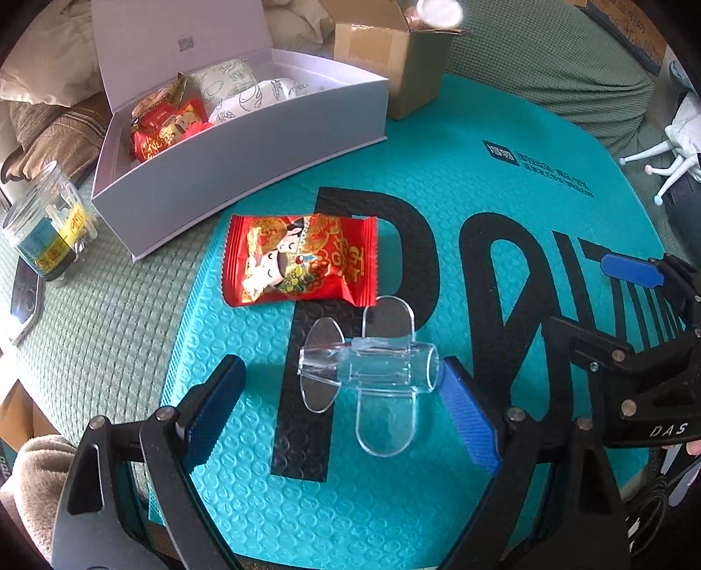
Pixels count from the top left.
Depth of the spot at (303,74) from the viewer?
Its depth is about 0.239 metres.
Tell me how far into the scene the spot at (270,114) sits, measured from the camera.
0.136 metres.
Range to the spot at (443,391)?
0.106 metres or so.
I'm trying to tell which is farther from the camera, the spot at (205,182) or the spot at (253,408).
The spot at (205,182) is deeper.
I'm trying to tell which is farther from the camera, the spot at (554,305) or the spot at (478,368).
The spot at (554,305), it's more distant.
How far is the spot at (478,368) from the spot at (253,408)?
That's roughly 0.114 metres.
